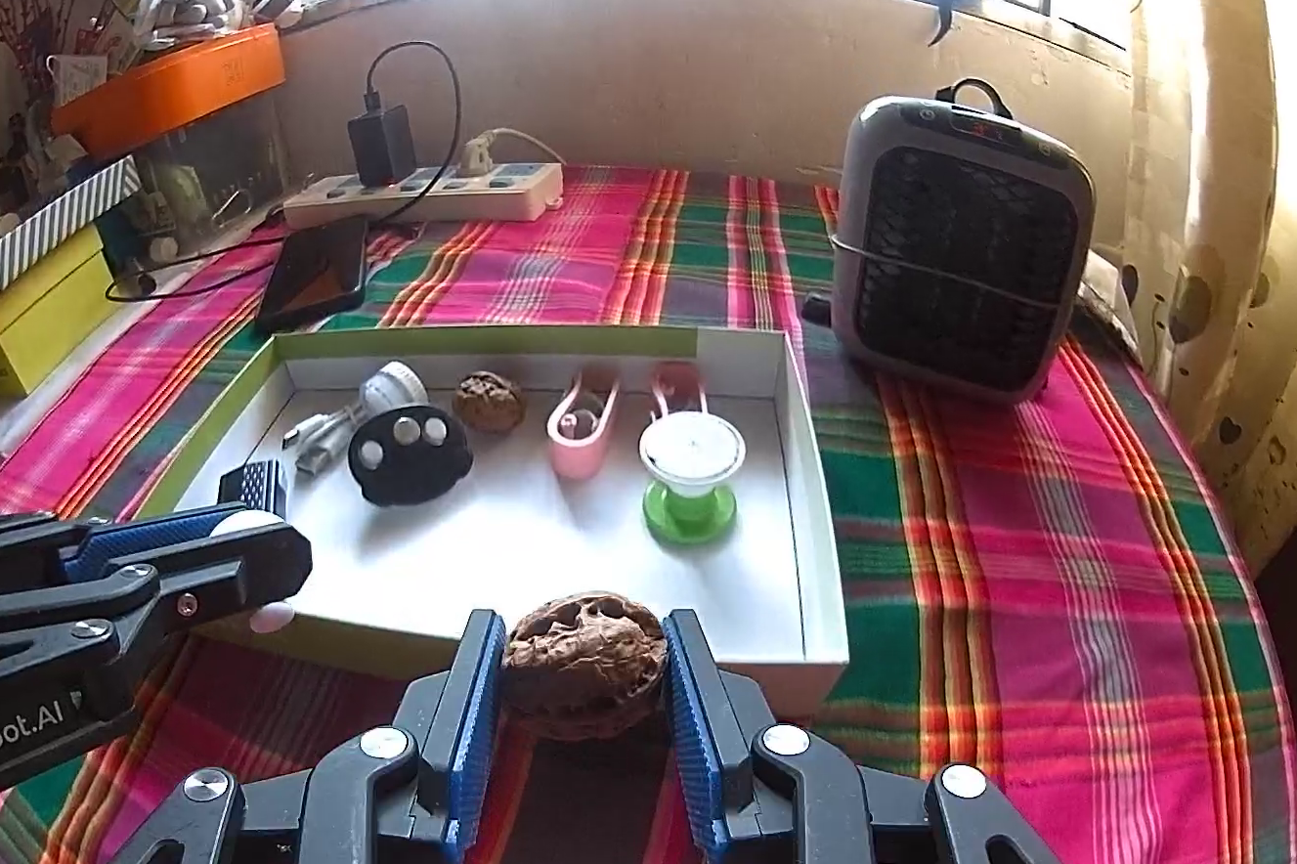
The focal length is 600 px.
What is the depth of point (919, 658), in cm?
16.3
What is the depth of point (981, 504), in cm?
20.5
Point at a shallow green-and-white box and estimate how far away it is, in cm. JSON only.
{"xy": [393, 589], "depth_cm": 20.0}
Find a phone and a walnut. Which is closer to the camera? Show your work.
Phone: pixel (323, 268), depth ≈ 37.5 cm
Walnut: pixel (583, 660), depth ≈ 10.0 cm
Depths: 10.0 < 37.5
Closer to the camera: walnut
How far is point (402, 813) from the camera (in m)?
0.069
